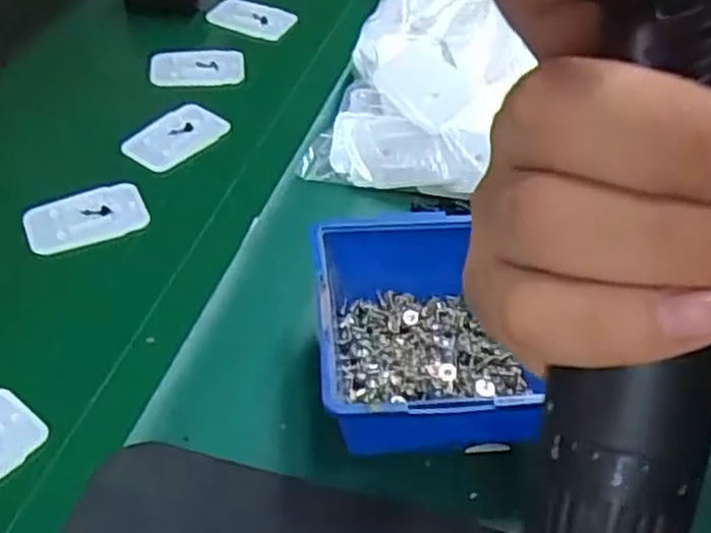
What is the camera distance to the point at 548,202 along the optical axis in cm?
14.0

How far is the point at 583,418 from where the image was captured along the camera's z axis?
15.3 cm

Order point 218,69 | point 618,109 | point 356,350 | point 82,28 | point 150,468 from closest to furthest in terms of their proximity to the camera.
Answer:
1. point 618,109
2. point 150,468
3. point 356,350
4. point 218,69
5. point 82,28

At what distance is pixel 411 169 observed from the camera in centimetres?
46.5

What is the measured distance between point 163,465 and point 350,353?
0.104m

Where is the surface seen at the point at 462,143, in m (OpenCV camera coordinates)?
(0.066, -0.076, 0.465)

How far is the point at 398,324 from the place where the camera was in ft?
1.270

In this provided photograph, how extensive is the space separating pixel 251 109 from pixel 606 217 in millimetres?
441

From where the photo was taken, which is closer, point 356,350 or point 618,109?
point 618,109

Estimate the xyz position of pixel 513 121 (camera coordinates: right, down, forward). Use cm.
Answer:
(3.0, -2.8, 14.5)

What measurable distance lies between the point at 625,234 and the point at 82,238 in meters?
0.377

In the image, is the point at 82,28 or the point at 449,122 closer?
the point at 449,122

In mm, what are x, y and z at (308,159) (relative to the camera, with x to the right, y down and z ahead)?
(-30, -68, 477)

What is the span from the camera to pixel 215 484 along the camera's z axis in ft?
1.097

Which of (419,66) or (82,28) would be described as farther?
(82,28)

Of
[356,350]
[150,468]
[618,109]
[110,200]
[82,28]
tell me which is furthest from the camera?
[82,28]

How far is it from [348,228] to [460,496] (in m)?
0.137

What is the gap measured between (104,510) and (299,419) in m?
0.096

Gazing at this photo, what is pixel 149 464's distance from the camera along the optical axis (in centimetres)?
33.6

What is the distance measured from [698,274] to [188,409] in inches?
10.98

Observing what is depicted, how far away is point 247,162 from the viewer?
1.733ft

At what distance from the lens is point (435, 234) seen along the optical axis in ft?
1.237

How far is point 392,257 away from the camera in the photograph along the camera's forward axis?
38.5cm
